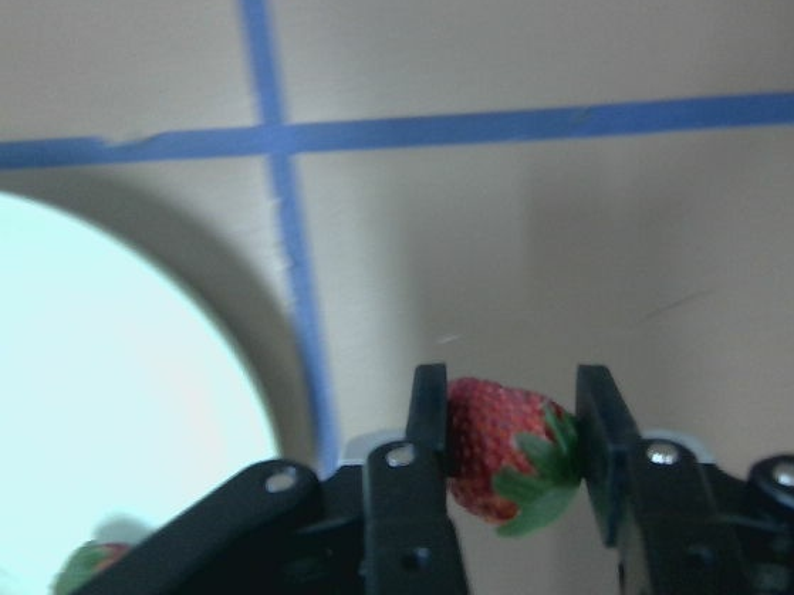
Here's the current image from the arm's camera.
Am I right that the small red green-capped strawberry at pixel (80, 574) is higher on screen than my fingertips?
Nope.
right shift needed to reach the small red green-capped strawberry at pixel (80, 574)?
Nope.
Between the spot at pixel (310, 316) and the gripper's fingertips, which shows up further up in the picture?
The spot at pixel (310, 316).
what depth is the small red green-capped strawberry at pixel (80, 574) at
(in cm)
24.3
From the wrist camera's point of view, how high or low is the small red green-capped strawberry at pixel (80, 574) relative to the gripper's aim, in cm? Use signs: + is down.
9.6
